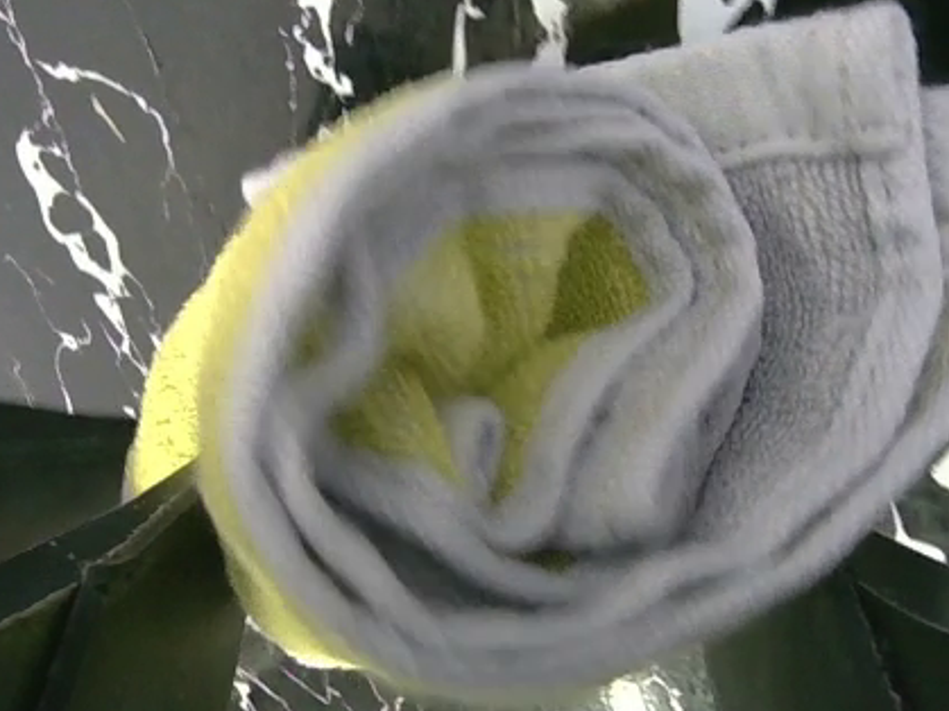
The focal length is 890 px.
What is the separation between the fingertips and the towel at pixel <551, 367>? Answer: roughly 50 mm
